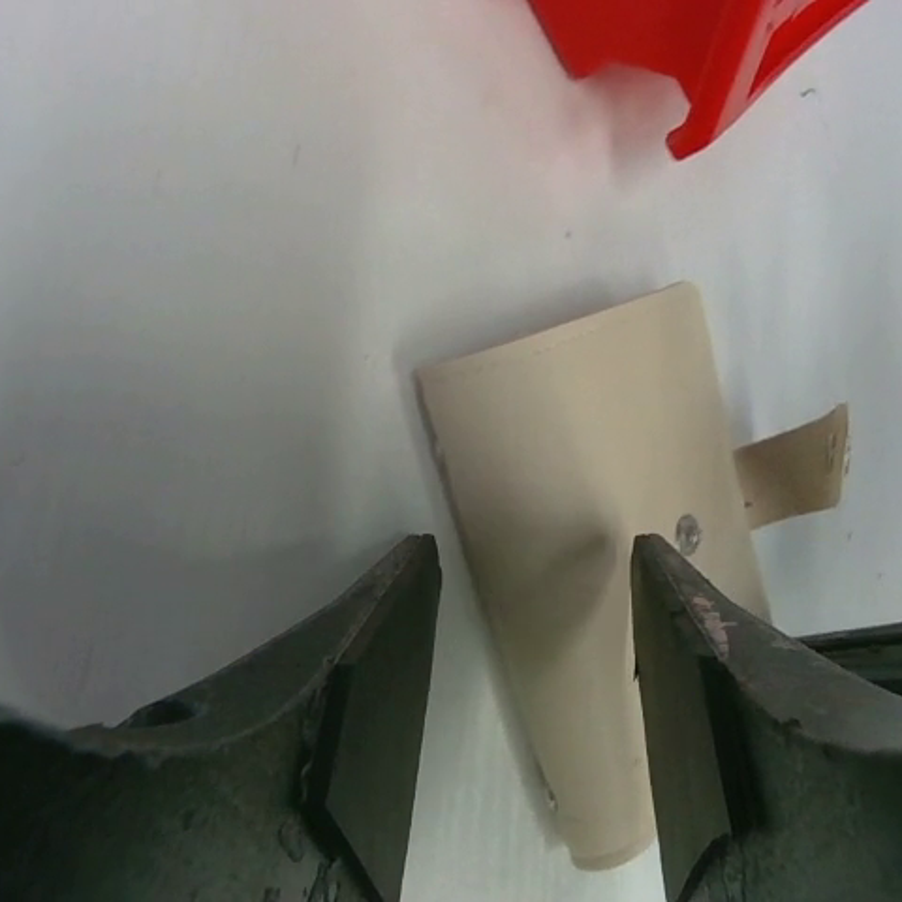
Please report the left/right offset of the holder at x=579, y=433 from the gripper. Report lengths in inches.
right by 0.4 inches
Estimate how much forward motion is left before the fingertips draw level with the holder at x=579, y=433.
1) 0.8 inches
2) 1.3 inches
1) 0.8 inches
